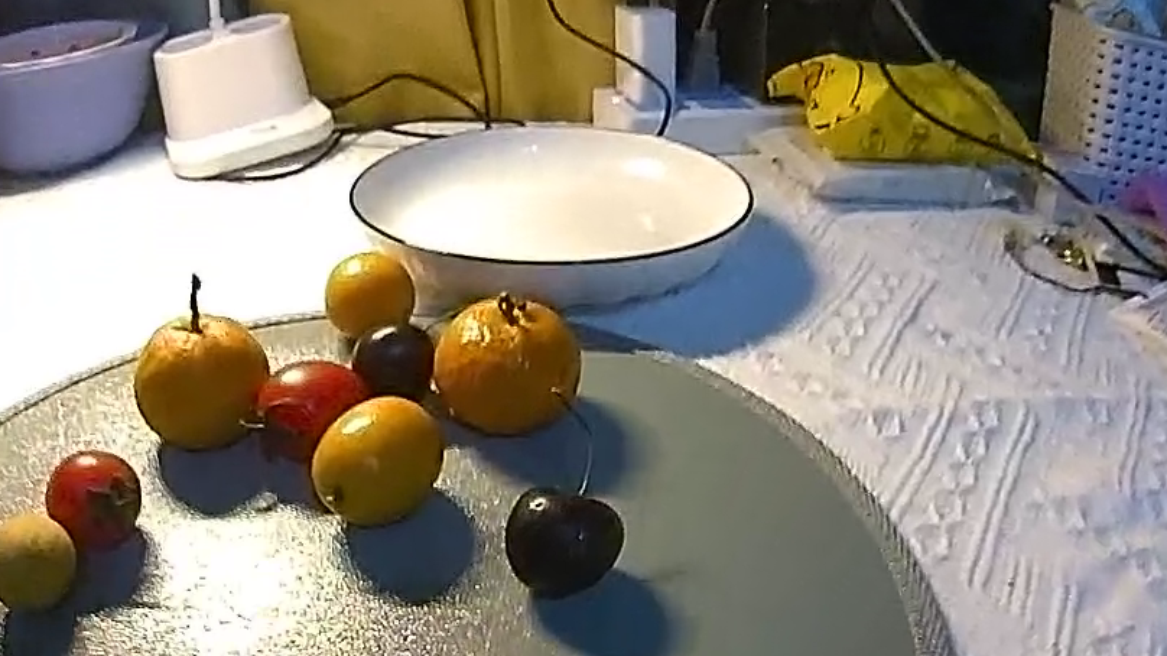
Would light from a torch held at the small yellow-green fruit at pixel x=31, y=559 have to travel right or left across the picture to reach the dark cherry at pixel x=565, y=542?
right
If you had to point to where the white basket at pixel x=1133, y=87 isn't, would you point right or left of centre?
left
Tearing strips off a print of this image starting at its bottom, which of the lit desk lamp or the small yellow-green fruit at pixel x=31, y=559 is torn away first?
the small yellow-green fruit
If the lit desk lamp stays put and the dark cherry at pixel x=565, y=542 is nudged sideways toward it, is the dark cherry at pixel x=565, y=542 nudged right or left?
left
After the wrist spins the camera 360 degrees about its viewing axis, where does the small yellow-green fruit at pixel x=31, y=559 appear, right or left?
left
